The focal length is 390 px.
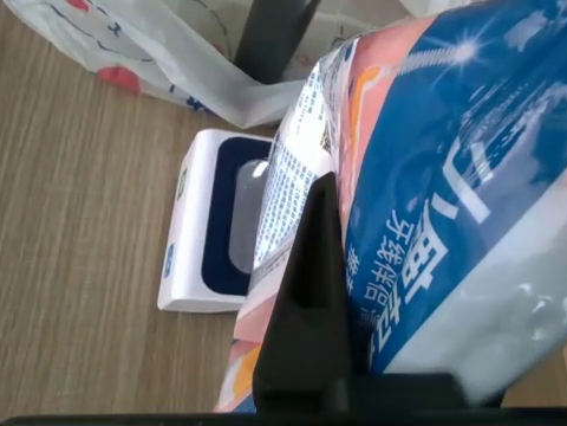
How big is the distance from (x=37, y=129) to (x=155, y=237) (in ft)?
0.294

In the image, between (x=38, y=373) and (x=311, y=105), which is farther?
(x=38, y=373)

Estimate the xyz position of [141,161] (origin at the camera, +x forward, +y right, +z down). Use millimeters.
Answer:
(246, -87, -32)

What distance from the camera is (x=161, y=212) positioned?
0.241 meters

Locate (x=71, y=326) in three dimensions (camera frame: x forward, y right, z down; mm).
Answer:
(209, -109, 59)

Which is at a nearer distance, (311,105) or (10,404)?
(311,105)

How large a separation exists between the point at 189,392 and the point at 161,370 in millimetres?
20

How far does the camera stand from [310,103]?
0.134 meters

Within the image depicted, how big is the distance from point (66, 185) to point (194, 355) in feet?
0.395

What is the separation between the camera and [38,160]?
227mm

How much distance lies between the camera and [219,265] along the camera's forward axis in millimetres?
207

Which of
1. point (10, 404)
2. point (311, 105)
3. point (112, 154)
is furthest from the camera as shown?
point (112, 154)

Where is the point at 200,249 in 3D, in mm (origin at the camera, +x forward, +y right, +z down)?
(204, -43, 19)

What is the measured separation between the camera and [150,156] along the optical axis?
0.817ft

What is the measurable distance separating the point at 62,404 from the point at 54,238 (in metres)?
0.084

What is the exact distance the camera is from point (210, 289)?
20.3cm

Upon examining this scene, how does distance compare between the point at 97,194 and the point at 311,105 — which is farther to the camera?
the point at 97,194

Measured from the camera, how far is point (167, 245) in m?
0.229

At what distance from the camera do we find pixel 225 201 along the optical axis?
0.215 m

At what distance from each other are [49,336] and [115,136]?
0.118 meters

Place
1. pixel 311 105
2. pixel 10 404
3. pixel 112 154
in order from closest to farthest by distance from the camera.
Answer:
1. pixel 311 105
2. pixel 10 404
3. pixel 112 154

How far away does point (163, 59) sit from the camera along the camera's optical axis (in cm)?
24.0
